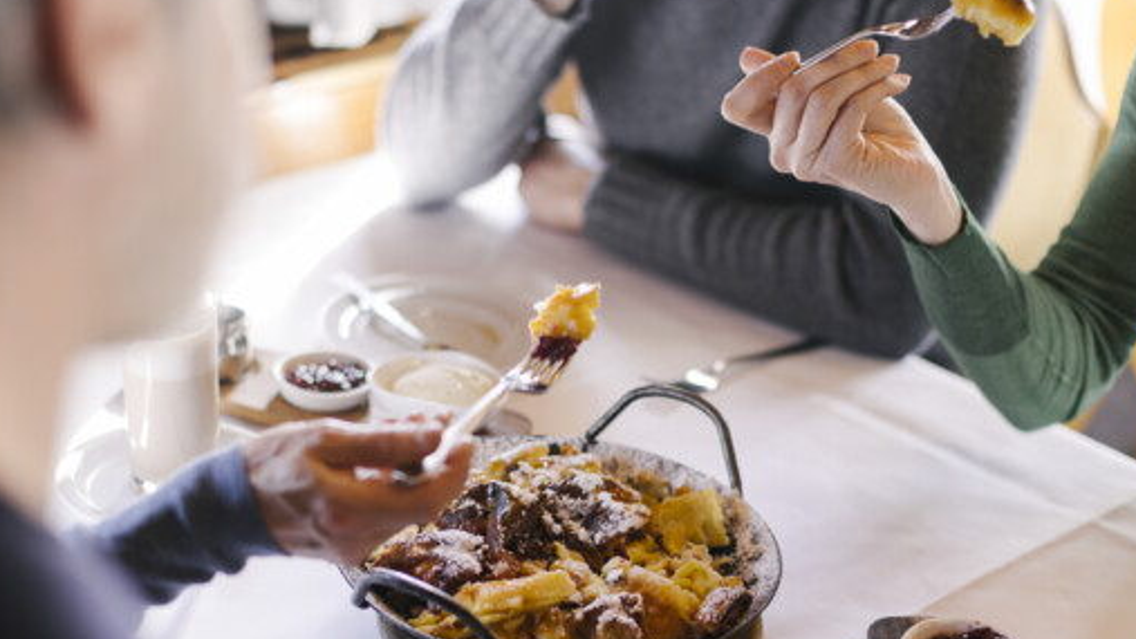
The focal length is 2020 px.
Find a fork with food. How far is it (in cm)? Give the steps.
Pixel: (532, 368)
Edges: (413, 480), (599, 285)
Size in the image = sqrt((599 - 413)**2 + (480 - 285)**2) = 269 px
Real size ~ 16.8 cm
Depth = focal length * real size / size in the image = 2020 * 16.8 / 269 = 126.2 cm
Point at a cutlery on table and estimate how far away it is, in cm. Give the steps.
Pixel: (722, 366)
Edges: (648, 380), (825, 341)
Size in the image = sqrt((825 - 648)**2 + (380 - 341)**2) = 181 px
Real size ~ 13.3 cm
Depth = focal length * real size / size in the image = 2020 * 13.3 / 181 = 148.4 cm
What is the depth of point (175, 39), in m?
0.784
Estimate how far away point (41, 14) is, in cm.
74.9
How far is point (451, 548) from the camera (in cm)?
117.7
